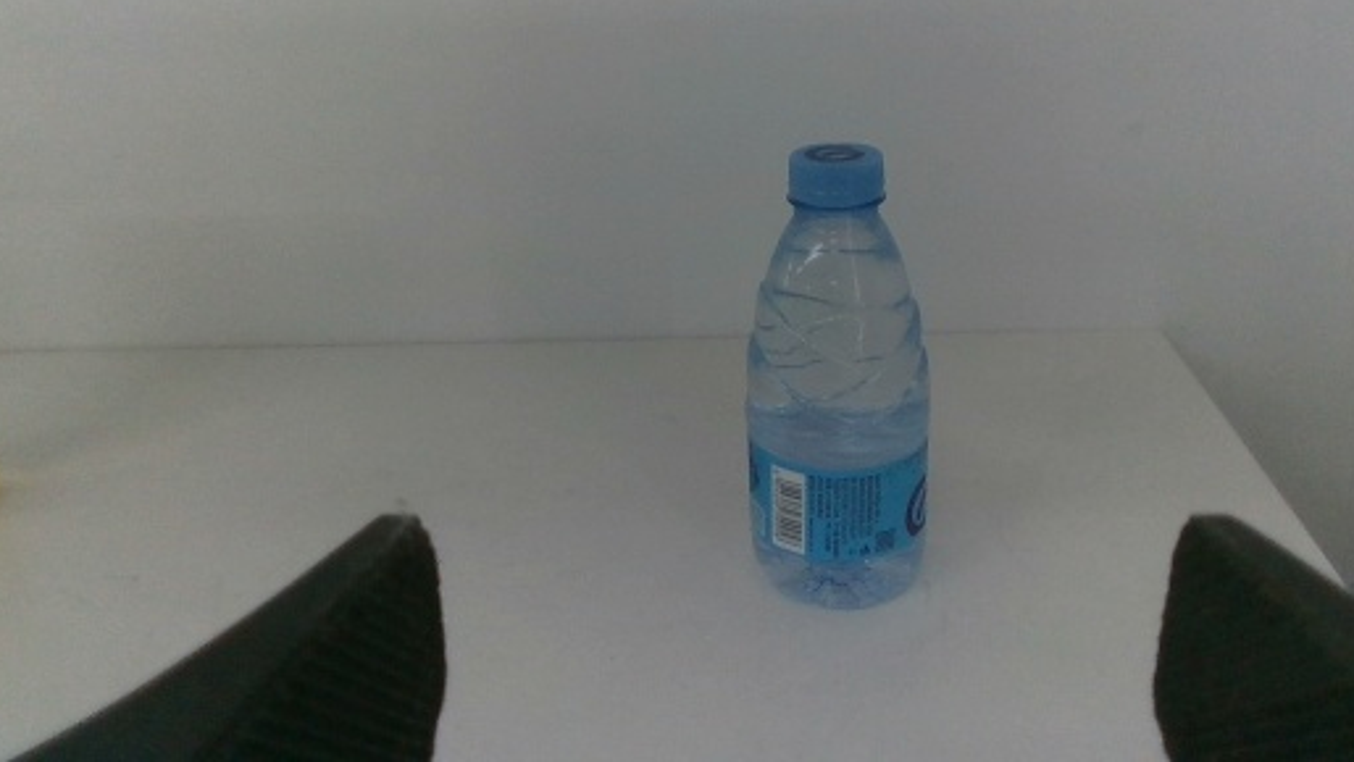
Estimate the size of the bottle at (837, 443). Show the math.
True span ~ 16.2 cm
Endpoints: (837, 145), (837, 608)
Span in the image = 608 - 145 = 463 px
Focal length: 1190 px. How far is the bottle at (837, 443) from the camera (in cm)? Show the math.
Depth = focal length * true span / span in the image = 1190 * 16.2 / 463 = 41.6 cm
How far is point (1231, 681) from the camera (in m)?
0.10
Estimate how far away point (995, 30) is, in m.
0.57
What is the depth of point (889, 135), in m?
0.59
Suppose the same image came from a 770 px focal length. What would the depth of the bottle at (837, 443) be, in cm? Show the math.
Depth = focal length * true span / span in the image = 770 * 16.2 / 463 = 26.9 cm
